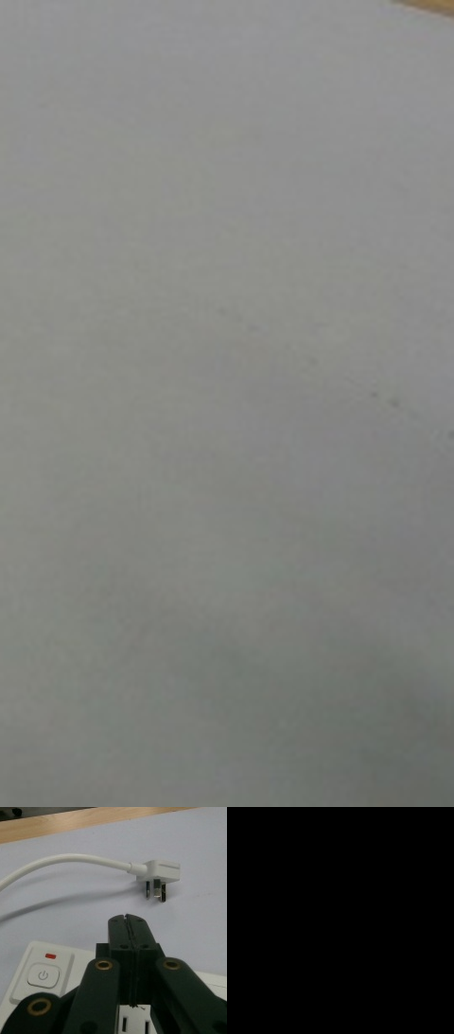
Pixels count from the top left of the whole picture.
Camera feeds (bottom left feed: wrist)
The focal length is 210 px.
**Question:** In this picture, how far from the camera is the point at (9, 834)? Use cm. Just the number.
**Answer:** 29.2

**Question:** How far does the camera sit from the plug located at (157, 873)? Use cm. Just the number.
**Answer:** 19.2

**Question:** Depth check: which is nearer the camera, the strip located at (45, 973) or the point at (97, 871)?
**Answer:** strip located at (45, 973)

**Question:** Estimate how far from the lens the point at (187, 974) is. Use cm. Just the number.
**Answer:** 6.7

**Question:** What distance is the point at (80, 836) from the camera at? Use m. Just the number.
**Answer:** 0.274

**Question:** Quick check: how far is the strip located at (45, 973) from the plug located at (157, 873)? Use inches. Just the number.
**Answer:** 5.2

